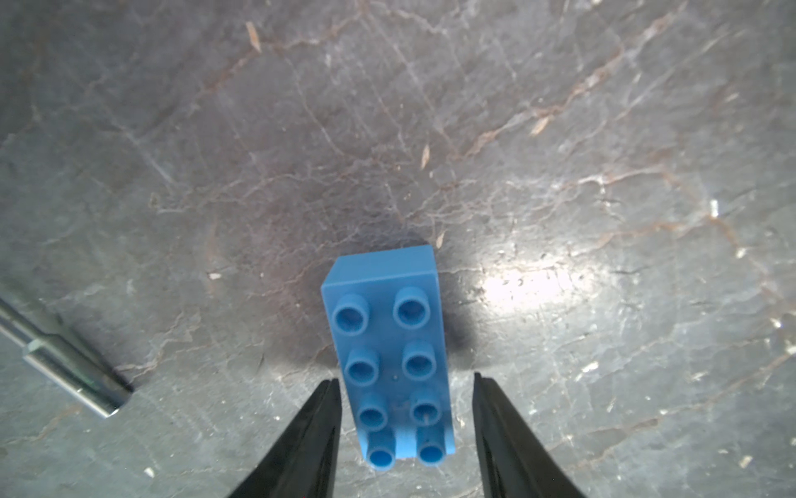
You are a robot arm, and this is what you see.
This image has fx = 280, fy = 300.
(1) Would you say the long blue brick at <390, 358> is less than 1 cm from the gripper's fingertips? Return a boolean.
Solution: false
